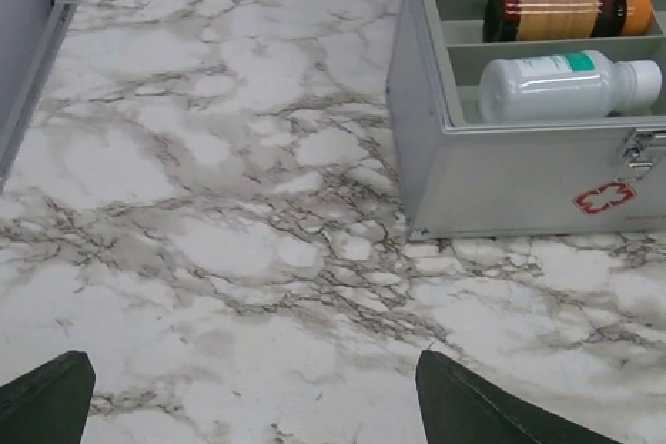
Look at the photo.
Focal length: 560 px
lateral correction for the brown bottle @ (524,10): right
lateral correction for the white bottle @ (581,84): right
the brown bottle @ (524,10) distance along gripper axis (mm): 287
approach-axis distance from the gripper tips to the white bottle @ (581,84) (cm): 22.1
